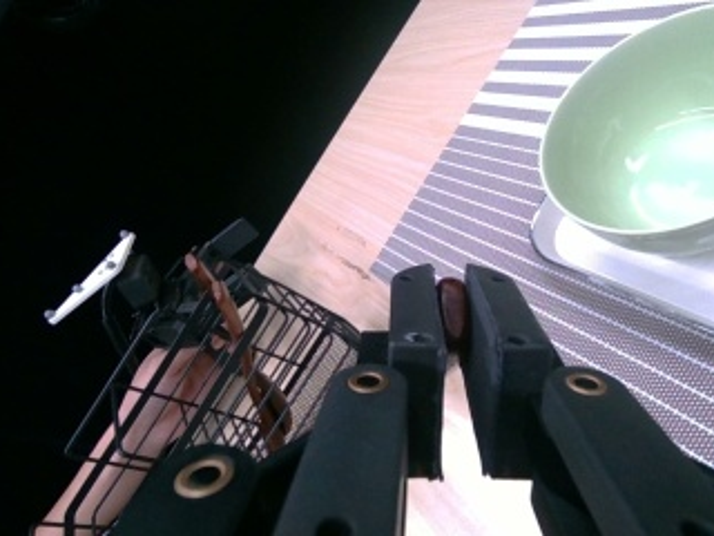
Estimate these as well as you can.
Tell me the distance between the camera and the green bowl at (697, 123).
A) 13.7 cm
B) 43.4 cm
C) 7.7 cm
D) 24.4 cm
D) 24.4 cm

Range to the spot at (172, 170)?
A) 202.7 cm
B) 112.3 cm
B) 112.3 cm

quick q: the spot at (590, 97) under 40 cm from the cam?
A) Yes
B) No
A) Yes

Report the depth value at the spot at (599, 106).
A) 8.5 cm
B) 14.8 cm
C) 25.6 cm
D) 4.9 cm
C) 25.6 cm

